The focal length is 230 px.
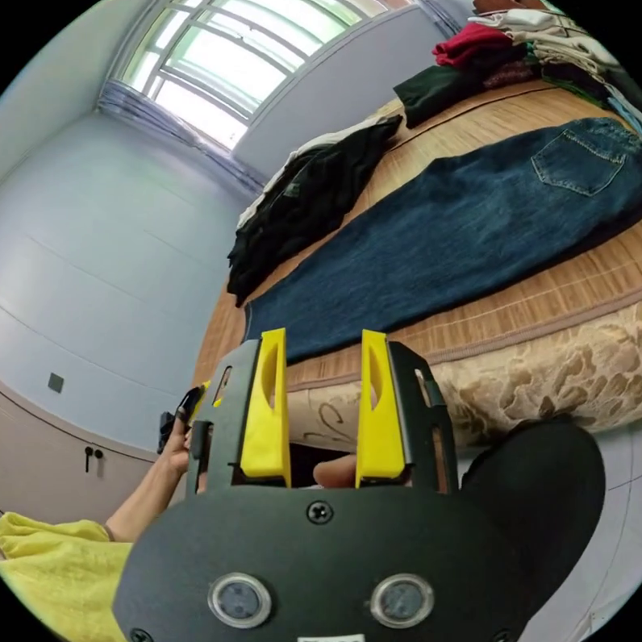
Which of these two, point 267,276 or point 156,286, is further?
point 156,286

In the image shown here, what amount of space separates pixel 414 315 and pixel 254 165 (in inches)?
90.34

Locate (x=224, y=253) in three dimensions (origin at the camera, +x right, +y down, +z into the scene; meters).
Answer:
(-0.846, -0.606, 1.845)

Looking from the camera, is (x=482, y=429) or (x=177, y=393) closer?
(x=482, y=429)

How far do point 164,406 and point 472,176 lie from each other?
1.740 metres

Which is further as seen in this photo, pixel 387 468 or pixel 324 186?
pixel 324 186

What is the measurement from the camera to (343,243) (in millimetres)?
471

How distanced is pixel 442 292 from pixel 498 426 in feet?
0.555

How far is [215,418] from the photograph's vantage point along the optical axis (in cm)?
7.0

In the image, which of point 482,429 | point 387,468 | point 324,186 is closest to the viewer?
point 387,468

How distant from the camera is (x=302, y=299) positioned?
1.641 feet

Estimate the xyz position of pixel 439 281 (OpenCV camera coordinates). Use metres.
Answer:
(0.154, -0.053, 0.268)

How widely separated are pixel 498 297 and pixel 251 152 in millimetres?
2329

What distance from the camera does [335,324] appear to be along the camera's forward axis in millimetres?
375

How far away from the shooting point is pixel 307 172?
0.598 meters

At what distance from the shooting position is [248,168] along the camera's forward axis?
1.879 m

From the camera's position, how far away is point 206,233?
1.756 m

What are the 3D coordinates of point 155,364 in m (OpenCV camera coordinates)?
(-1.089, 0.259, 1.219)

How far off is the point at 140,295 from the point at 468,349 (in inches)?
69.22

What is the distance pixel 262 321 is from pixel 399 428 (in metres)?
0.572

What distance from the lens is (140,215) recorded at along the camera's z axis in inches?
53.16

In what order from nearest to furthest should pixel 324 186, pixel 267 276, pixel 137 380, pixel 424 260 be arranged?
pixel 424 260 < pixel 324 186 < pixel 267 276 < pixel 137 380

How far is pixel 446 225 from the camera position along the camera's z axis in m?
0.305
